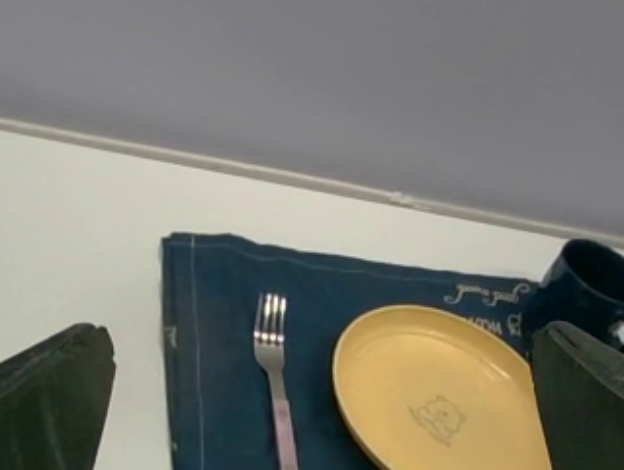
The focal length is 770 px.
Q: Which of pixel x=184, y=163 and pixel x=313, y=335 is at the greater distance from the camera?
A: pixel x=184, y=163
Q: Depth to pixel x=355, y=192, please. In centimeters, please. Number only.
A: 83.2
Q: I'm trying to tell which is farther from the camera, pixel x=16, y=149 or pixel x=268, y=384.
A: pixel x=16, y=149
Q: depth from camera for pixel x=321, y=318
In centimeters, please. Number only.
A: 65.3
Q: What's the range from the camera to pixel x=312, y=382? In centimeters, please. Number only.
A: 59.1
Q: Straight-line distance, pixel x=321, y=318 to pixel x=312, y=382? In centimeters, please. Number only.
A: 7.6
